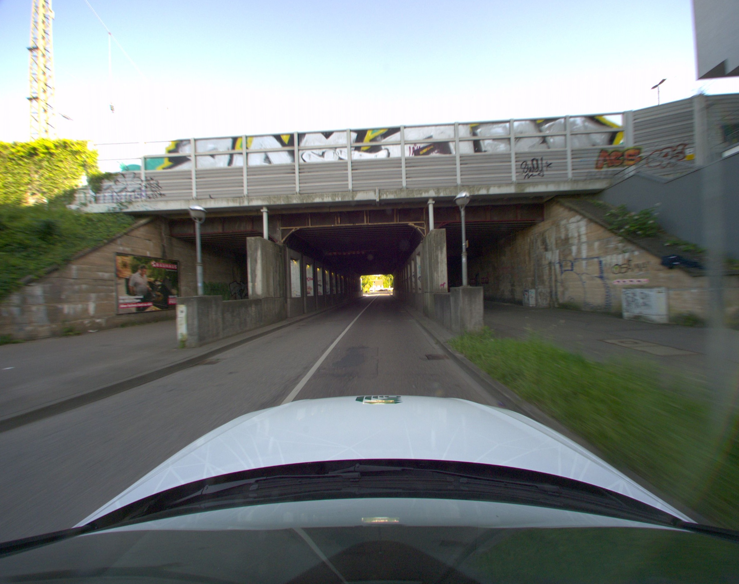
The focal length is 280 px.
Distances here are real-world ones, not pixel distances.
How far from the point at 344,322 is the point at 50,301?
10.5 metres

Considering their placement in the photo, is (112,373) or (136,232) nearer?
(112,373)

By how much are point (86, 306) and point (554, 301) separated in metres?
20.3

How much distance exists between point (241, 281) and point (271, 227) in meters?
9.57

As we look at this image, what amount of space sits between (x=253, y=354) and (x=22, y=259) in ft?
31.2

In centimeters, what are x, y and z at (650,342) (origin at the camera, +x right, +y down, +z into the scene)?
(594, 111, 596)

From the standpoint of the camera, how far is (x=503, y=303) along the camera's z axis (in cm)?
1791

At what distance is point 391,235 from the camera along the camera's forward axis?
1736 centimetres

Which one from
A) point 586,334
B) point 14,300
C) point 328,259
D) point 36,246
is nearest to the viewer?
point 586,334

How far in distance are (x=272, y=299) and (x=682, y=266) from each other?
14304mm

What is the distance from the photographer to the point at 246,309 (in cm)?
1034

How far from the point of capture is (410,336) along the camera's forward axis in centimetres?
896

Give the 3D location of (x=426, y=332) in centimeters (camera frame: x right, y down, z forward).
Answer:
(182, 145, 979)

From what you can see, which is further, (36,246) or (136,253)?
(136,253)

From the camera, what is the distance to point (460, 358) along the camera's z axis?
18.5 ft

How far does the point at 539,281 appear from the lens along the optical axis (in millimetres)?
15041

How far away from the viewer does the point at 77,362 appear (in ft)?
20.9

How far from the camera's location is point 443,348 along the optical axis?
704cm

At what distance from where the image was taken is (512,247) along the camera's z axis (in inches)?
708

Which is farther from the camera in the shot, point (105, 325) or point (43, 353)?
point (105, 325)

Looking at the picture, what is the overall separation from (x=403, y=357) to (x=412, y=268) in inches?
564

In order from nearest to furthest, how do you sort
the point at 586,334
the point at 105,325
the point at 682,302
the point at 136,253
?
the point at 586,334 → the point at 682,302 → the point at 105,325 → the point at 136,253

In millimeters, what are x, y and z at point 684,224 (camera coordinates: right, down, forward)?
(9860, -2069, 8788)
